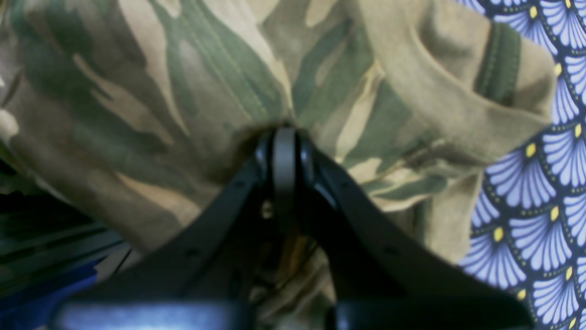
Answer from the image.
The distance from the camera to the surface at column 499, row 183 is 11.0 cm.
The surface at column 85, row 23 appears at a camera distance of 9.6 cm.
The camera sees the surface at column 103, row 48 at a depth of 9.8 cm.
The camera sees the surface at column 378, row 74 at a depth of 10.7 cm.
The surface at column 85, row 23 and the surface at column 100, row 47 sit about 1.0 cm from each other.
